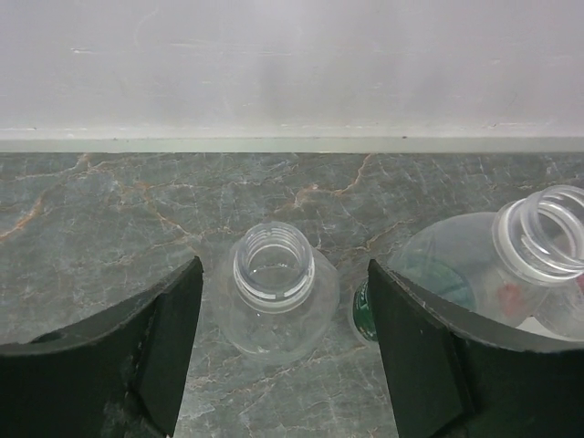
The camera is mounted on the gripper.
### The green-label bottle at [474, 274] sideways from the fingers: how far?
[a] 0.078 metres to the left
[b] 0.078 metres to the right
b

